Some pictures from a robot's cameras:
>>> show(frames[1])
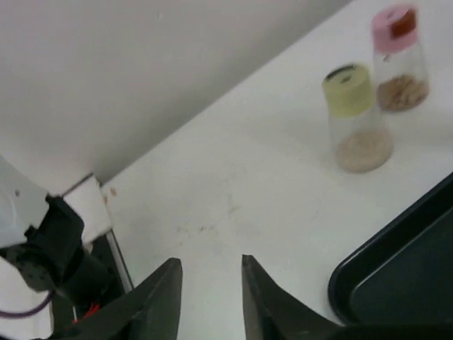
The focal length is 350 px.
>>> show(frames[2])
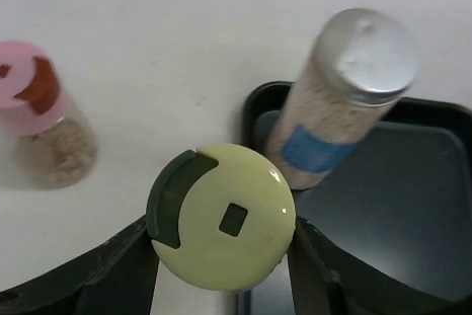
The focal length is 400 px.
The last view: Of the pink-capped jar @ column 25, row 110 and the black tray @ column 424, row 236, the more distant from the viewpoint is the black tray.
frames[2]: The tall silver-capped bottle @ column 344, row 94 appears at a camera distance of 21.4cm.
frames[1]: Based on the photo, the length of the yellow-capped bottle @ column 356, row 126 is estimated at 11.6cm.
